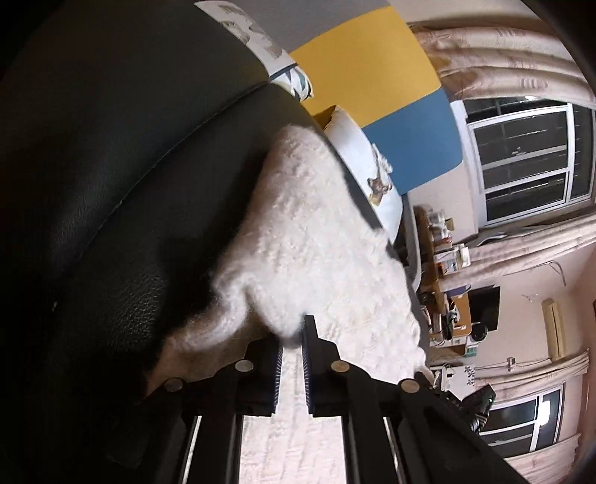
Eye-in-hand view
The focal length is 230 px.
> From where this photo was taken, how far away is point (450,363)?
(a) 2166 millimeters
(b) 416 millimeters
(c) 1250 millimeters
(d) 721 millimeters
a
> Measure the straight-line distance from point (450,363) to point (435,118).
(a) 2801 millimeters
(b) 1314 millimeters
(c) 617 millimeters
a
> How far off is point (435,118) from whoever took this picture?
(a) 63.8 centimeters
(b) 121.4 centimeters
a
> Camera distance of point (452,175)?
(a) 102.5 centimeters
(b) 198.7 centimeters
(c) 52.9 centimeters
a
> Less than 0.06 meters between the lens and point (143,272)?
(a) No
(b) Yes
a
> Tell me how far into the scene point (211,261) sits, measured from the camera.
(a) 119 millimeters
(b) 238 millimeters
a
